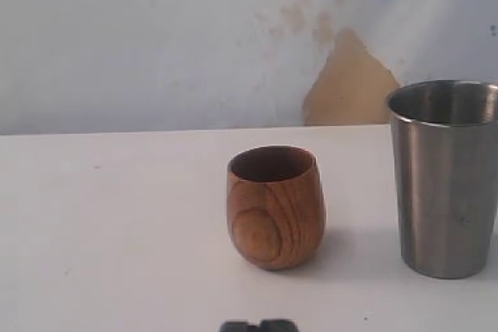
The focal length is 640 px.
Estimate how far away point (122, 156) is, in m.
0.704
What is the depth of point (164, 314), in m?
0.449
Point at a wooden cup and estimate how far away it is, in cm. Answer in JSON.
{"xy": [275, 207], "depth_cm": 44.3}
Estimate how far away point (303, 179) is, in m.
0.446
